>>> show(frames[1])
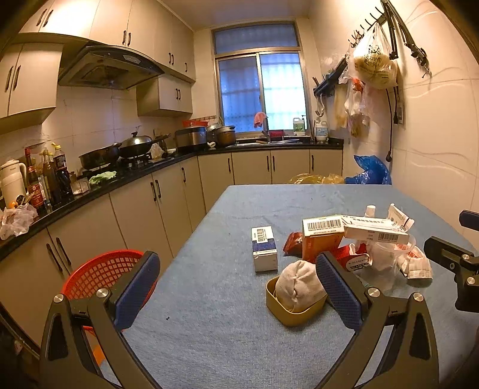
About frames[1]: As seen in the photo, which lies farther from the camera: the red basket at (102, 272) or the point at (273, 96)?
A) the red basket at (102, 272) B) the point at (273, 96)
B
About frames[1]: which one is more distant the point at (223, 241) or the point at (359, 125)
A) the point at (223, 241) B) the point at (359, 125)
B
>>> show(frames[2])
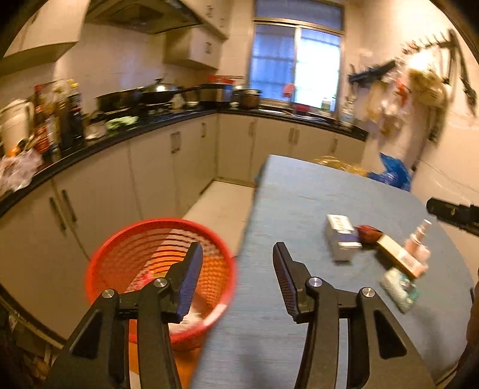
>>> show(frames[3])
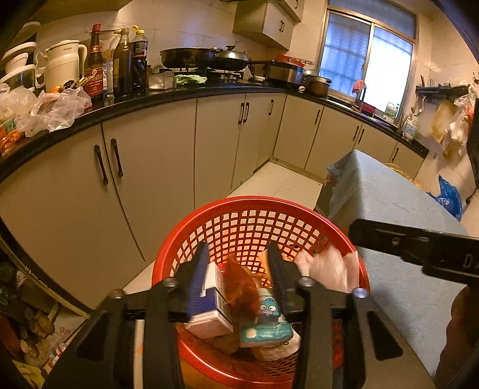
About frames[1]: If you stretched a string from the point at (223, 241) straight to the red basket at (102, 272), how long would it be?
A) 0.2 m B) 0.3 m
B
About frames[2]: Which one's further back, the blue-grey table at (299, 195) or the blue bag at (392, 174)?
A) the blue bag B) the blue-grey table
A
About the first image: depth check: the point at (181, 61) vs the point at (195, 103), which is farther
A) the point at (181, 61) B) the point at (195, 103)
B
